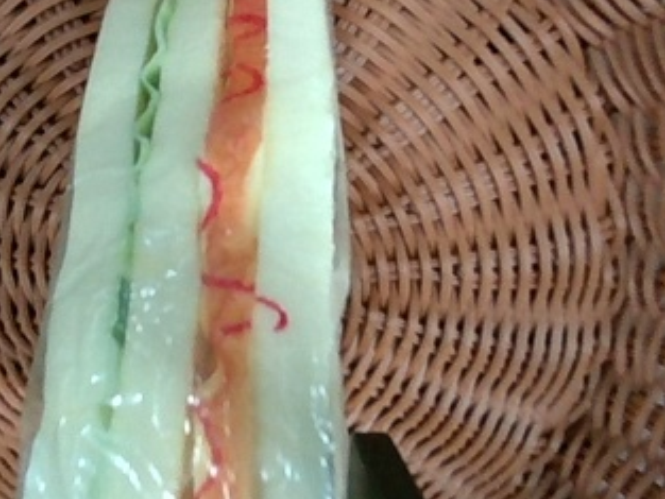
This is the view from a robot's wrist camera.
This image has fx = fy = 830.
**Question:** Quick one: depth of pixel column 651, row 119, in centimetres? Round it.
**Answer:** 20

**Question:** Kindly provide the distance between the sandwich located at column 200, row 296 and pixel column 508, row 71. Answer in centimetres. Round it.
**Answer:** 11

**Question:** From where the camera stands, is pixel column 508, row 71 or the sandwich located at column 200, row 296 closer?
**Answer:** sandwich located at column 200, row 296

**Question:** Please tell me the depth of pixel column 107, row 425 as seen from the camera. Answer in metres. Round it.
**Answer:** 0.13

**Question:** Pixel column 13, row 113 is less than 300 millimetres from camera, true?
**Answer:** Yep

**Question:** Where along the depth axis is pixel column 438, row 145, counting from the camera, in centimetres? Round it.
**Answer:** 21

